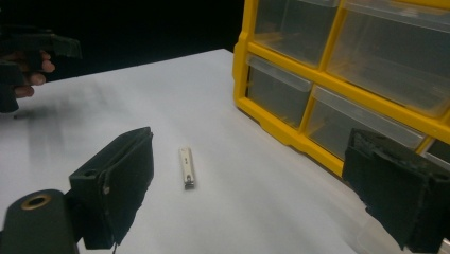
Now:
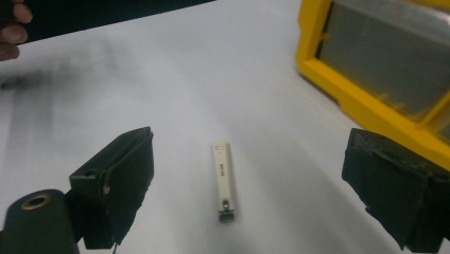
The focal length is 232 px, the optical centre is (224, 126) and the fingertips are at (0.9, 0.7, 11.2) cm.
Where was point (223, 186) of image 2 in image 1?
[186, 168]
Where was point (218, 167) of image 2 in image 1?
[183, 160]
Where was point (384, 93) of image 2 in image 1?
[284, 116]
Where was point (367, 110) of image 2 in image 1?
[275, 126]
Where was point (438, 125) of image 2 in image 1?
[309, 132]
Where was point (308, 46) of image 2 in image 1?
[239, 89]
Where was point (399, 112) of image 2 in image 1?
[291, 126]
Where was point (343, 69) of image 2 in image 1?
[261, 103]
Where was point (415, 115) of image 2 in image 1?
[297, 127]
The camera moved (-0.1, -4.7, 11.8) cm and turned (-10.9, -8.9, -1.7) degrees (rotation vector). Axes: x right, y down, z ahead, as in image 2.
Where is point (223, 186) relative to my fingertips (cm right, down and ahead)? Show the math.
Same point in image 1: (186, 168)
Lens distortion: small
Corrected for the turn = (186, 168) rotated by (10.9, 8.9, 1.7) degrees = (222, 122)
Parallax in y = 122 - 186 = -64 px
Pixels from centre = 122 - 126 = -4 px
Depth = (focal length · move down - pixels from centre · move ahead) / parallax = (232 · (-4.7) - (-4) · 11.8) / (-64) = (-1090.4 - (-47.2)) / (-64) = -1043.2 / (-64) = 16.3 cm
Right of the camera = (x - centre x) · depth / focal length = (223 - 224) · 16.3 / 232 = -0.1 cm
Down from the camera = (y - centre y) · depth / focal length = (186 - 126) · 16.3 / 232 = 4.2 cm
From the fingertips = (right, down, depth) - fingertips = (-0.1, 4.2, 16.3) - (0.9, 0.7, 11.2) = (-1.0, 3.5, 5.1) cm
If I closed now, would that point be between the fingertips? no
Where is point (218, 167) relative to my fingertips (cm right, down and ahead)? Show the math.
Same point in image 1: (183, 160)
Lens distortion: small
Corrected for the turn = (183, 160) rotated by (10.9, 8.9, 1.7) degrees = (219, 115)
Parallax in y = 115 - 167 = -52 px
Pixels from centre = 115 - 126 = -11 px
Depth = (focal length · move down - pixels from centre · move ahead) / parallax = (232 · (-4.7) - (-11) · 11.8) / (-52) = (-1090.4 - (-129.8)) / (-52) = -960.6 / (-52) = 18.5 cm
Right of the camera = (x - centre x) · depth / focal length = (218 - 224) · 18.5 / 232 = -0.5 cm
Down from the camera = (y - centre y) · depth / focal length = (167 - 126) · 18.5 / 232 = 3.3 cm
From the fingertips = (right, down, depth) - fingertips = (-0.5, 3.3, 18.5) - (0.9, 0.7, 11.2) = (-1.4, 2.6, 7.3) cm
If I closed now, would that point be between the fingertips? no
